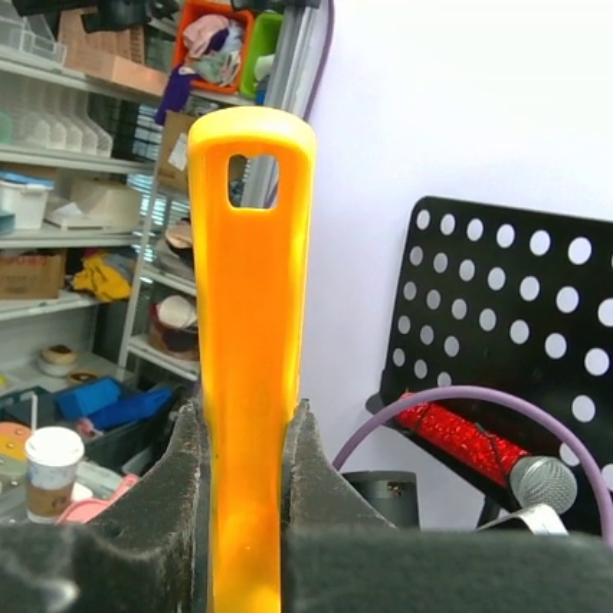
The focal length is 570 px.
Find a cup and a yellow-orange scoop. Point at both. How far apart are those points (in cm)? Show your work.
Cup: pixel (53, 449), depth ≈ 89.4 cm
Yellow-orange scoop: pixel (249, 251), depth ≈ 10.8 cm
Gap across the image ≈ 39.6 cm
Depth gap = 89.4 - 10.8 = 78.6 cm
Straight-line distance = √(gap across the image² + depth gap²) = √(39.6² + 78.6²) = 88.0 cm
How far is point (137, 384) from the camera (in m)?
2.892
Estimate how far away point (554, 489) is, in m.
0.478
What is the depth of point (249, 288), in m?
0.112
